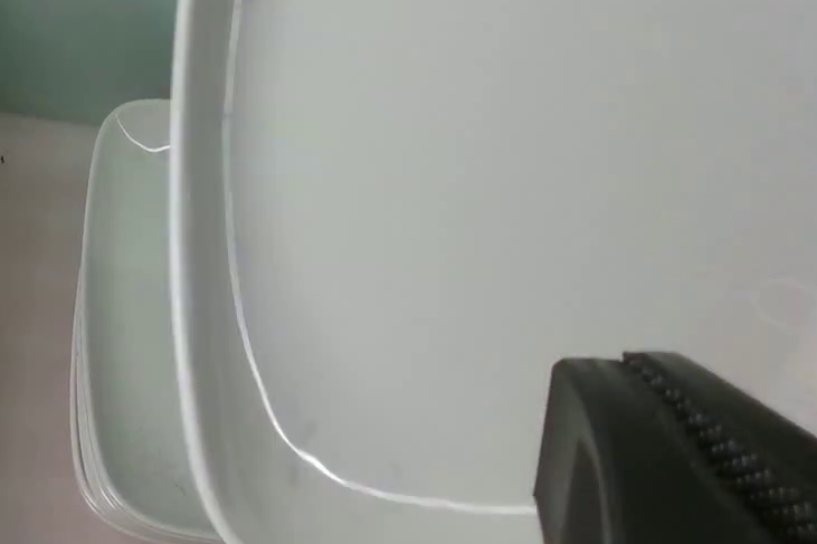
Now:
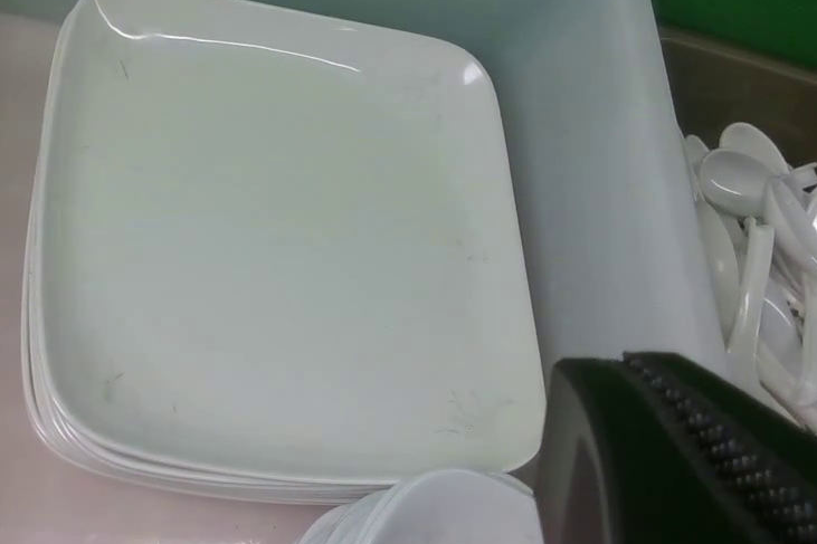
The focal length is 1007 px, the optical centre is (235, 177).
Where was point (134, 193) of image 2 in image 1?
[168, 276]
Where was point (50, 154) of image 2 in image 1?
[90, 244]
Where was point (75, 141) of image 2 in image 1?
[113, 231]
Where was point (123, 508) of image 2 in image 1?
out of view
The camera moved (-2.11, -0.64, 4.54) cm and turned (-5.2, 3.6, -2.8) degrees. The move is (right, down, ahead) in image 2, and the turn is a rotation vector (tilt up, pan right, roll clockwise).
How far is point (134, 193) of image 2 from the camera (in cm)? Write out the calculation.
Match in image 1: (168, 276)
Lens distortion: small
Corrected for the turn = (168, 276) rotated by (5.2, -3.6, 2.8) degrees = (102, 180)
Parallax in x = 102 − 134 = -32 px
Pixels from centre = 102 − 235 = -133 px
Depth = (focal length × move right − pixels from centre × move ahead) ÷ parallax = (1007 × (-2.11) − (-133) × 4.54) ÷ (-32) = (-2124.77 − (-603.82)) ÷ (-32) = -1520.95 ÷ (-32) = 47.5 cm
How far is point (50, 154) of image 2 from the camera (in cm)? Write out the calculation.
Match in image 1: (90, 244)
Lens distortion: small
Corrected for the turn = (90, 244) rotated by (5.2, -3.6, 2.8) degrees = (24, 144)
Parallax in x = 24 − 50 = -26 px
Pixels from centre = 24 − 235 = -211 px
Depth = (focal length × move right − pixels from centre × move ahead) ÷ parallax = (1007 × (-2.11) − (-211) × 4.54) ÷ (-26) = (-2124.77 − (-957.94)) ÷ (-26) = -1166.83 ÷ (-26) = 44.9 cm
